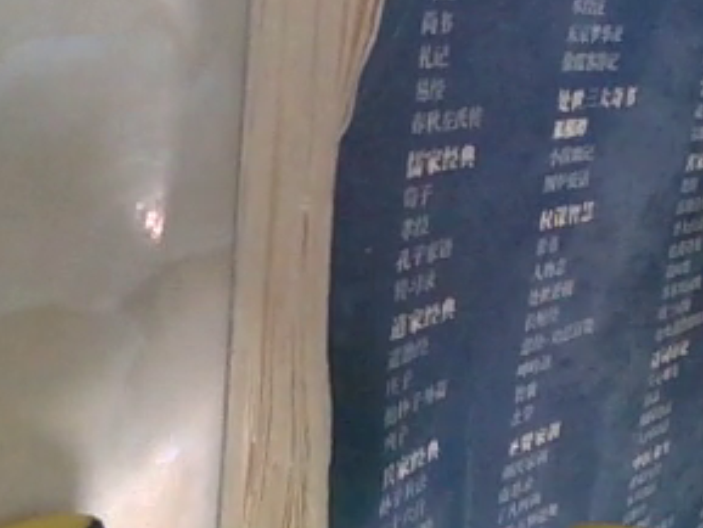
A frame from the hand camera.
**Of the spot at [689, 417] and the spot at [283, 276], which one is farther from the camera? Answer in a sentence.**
The spot at [689, 417] is more distant.

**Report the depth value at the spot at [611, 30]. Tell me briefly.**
Somewhere near 110 millimeters.

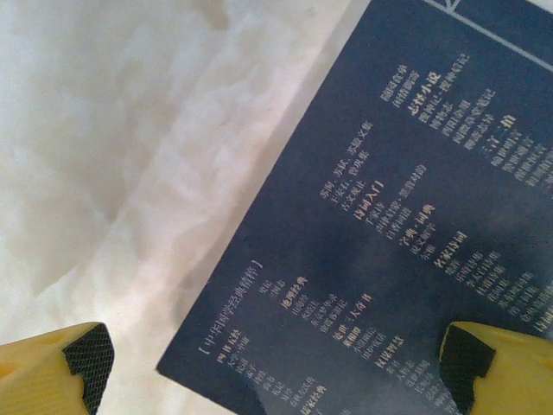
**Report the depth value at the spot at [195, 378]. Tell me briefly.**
Somewhere near 116 millimeters.

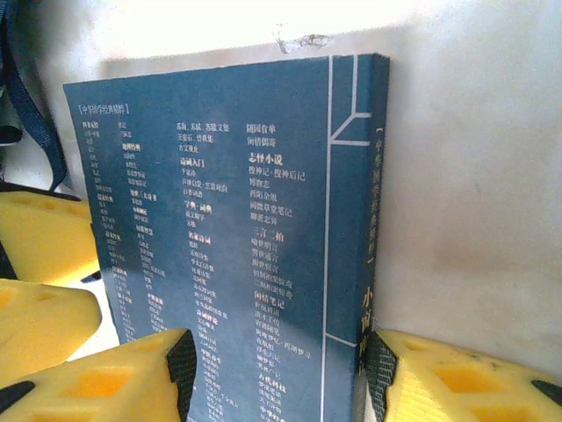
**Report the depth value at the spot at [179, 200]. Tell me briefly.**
Somewhere near 112 millimeters.

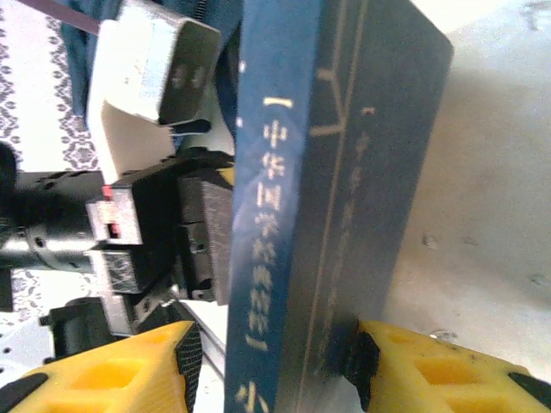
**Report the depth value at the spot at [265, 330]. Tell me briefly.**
Somewhere near 57 millimeters.

